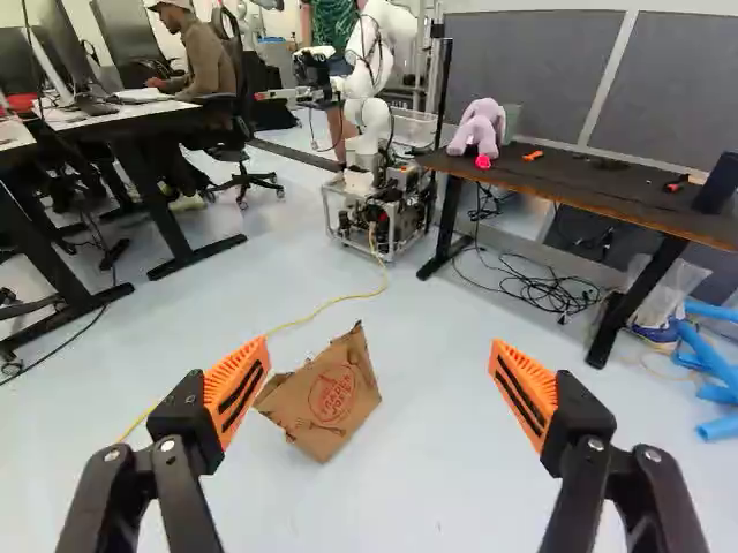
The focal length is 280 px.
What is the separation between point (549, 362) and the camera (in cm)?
113.8

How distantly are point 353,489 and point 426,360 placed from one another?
0.527m

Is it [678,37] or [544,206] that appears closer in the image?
[678,37]

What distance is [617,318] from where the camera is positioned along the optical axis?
1.120 meters

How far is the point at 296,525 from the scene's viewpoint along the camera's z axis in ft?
2.451

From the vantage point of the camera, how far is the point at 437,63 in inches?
59.95

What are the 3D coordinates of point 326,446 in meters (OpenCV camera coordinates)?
(-0.161, 0.488, 0.842)

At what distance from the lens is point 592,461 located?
0.098 metres

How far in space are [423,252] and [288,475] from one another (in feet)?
4.349

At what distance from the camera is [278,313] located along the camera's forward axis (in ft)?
4.414

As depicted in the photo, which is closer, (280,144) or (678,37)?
(678,37)

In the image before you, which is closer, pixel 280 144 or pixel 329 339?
pixel 329 339

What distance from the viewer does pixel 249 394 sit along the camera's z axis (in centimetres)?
15.1

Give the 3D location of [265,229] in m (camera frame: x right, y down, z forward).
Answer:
(-0.812, -0.412, 1.966)

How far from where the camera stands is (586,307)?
1371mm

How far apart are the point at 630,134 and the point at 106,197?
12.329 ft

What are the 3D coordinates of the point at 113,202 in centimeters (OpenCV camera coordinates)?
(-231.3, -74.3, 234.9)

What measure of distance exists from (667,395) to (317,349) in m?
1.384

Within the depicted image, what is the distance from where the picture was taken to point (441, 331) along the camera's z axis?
4.153 feet

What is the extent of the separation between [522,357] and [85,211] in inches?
129.89

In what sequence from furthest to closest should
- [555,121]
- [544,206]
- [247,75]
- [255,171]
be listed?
[255,171]
[247,75]
[544,206]
[555,121]

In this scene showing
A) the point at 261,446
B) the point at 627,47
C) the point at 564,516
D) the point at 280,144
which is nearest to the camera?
the point at 564,516

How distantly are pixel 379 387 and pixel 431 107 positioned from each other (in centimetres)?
164.5
